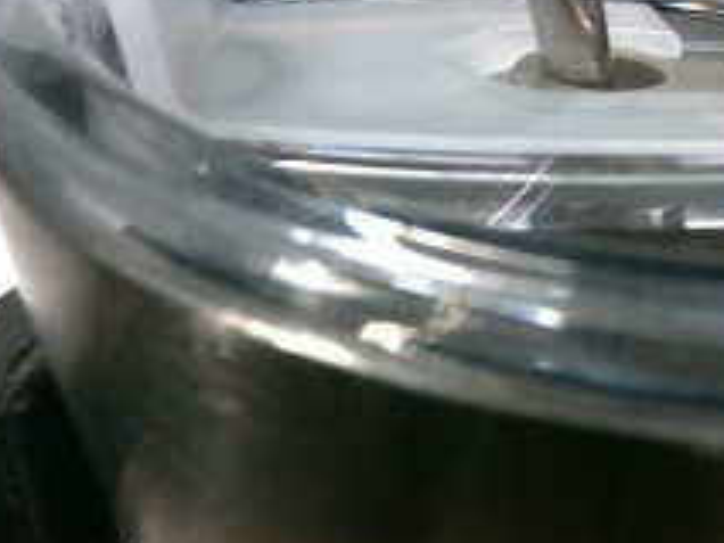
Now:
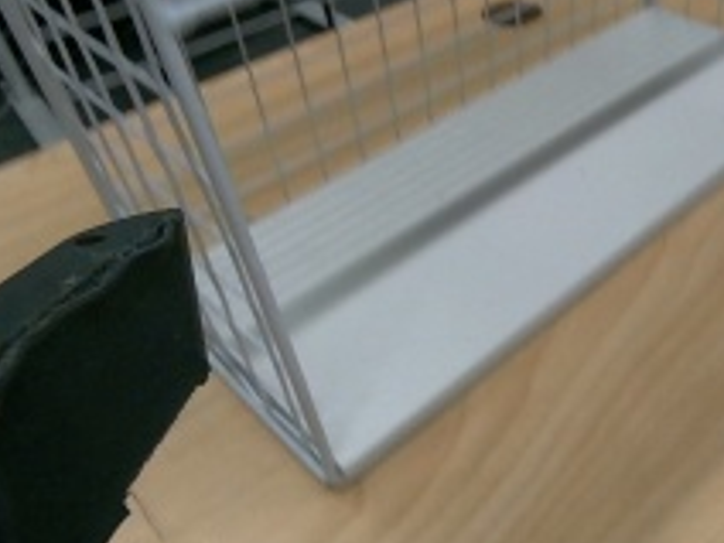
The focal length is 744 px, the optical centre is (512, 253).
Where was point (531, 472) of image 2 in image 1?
out of view
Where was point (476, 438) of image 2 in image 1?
out of view
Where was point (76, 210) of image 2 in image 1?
out of view
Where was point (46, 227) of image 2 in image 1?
out of view
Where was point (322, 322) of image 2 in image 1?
out of view
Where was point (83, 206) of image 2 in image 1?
out of view
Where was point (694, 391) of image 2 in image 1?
out of view
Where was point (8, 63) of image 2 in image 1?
out of view
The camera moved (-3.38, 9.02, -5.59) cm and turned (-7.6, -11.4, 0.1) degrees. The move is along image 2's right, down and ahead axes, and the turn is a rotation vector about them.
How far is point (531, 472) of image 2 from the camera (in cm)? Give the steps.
In image 1: out of view, so can't triangulate
Depth ≈ 28.3 cm
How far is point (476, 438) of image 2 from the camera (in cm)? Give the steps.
In image 1: out of view, so can't triangulate
Depth ≈ 29.5 cm
